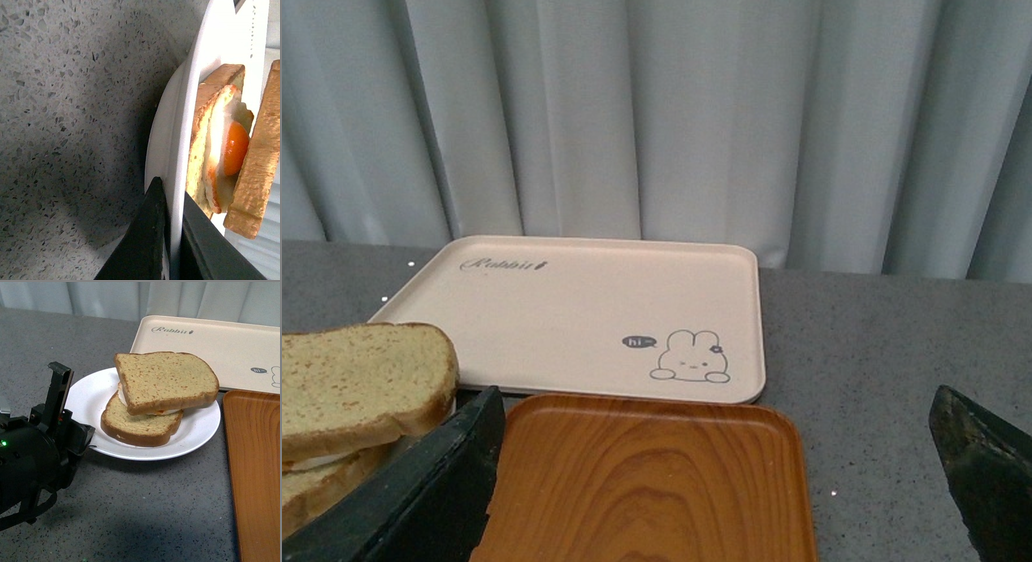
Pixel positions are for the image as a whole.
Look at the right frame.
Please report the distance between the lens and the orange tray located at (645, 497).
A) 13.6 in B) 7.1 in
A)
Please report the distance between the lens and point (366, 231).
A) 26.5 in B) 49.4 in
A)
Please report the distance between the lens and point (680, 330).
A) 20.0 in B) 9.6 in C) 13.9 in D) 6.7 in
A)
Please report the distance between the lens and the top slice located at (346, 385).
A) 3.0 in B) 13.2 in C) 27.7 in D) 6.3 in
B)
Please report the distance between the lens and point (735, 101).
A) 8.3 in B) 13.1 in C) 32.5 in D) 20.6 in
D)
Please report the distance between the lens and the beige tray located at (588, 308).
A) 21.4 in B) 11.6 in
A)
